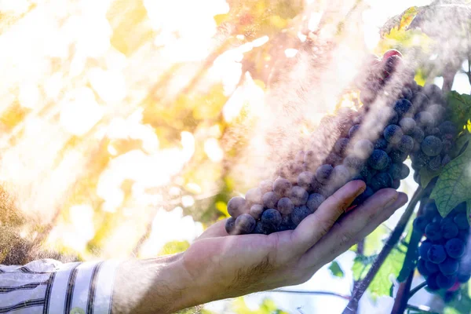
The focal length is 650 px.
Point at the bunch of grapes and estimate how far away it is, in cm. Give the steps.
Location: (354, 151)
Edge pixels: (228, 232), (440, 93)
Apparent size = √((440 − 228)² + (232 − 93)²) = 254 px
True size ≈ 21.0 cm
Distance from the camera = focal length × true size ÷ apparent size = 650 × 21.0 ÷ 254 = 53.7 cm
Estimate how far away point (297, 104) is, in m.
0.679
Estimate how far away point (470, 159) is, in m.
0.531
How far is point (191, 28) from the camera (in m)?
0.722
